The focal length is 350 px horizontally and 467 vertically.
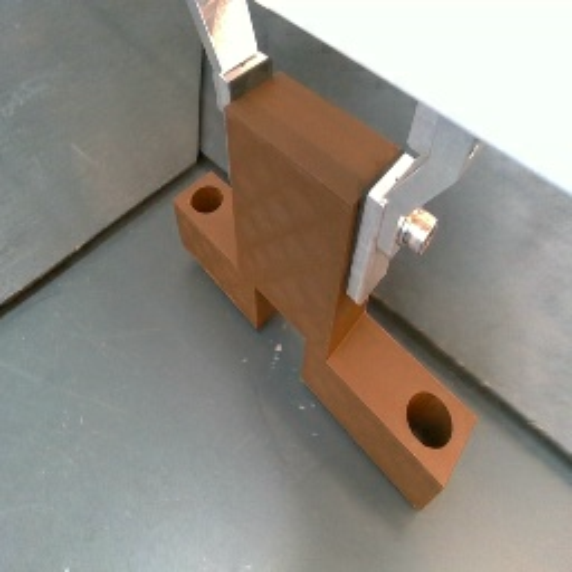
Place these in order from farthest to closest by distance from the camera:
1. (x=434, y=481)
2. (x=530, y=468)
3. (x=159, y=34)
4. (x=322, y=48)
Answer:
(x=159, y=34) > (x=322, y=48) > (x=530, y=468) > (x=434, y=481)

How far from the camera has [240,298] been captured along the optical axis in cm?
21.1

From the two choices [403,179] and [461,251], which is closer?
[403,179]

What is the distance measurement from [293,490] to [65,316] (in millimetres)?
161

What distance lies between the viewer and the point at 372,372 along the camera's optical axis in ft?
0.558

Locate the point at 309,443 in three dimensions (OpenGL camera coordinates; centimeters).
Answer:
(1.5, -5.9, -17.8)

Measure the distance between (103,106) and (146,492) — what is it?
198 mm

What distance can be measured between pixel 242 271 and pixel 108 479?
10.3 cm

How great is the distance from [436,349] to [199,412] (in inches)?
5.29

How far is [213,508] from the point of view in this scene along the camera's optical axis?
6.41 inches

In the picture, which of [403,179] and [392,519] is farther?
[392,519]

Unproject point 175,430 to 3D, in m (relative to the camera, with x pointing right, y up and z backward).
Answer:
(-0.054, -0.055, -0.181)

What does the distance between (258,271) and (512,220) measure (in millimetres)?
134

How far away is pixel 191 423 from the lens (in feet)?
0.602

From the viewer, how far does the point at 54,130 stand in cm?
23.0

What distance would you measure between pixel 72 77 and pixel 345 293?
220 mm

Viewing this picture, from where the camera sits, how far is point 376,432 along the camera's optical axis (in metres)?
0.165

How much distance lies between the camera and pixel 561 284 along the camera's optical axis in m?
0.169

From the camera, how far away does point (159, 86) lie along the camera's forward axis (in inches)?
10.58

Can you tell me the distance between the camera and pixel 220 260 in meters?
0.212

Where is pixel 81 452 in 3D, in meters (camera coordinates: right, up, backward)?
(-0.100, -0.062, -0.175)

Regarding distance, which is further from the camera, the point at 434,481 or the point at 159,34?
the point at 159,34

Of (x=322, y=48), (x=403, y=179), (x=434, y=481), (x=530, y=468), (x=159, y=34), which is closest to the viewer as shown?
(x=403, y=179)
